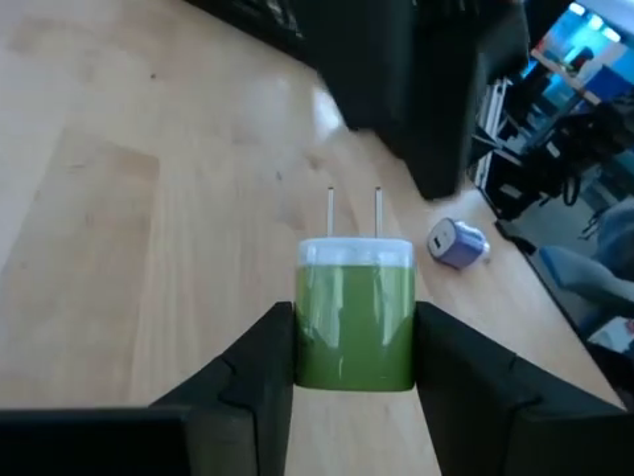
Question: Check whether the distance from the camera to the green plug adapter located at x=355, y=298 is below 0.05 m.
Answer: no

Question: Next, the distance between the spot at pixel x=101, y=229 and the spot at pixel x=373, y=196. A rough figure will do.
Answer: about 0.22 m

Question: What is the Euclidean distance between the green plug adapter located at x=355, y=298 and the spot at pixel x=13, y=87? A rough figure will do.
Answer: about 0.22 m

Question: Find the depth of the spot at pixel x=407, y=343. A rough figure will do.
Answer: about 0.10 m

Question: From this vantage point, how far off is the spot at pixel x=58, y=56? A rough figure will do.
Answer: about 0.25 m

